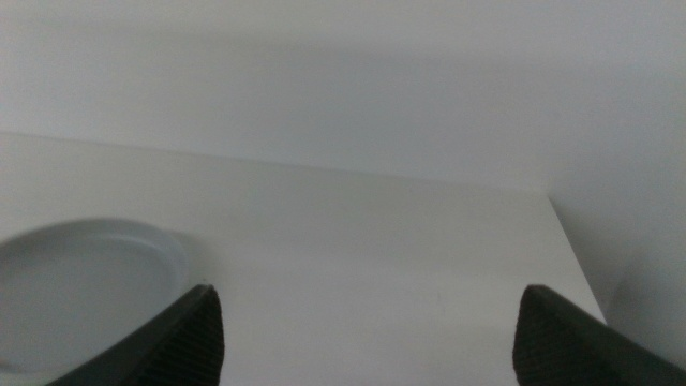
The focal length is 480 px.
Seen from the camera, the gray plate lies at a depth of 40.3 cm.
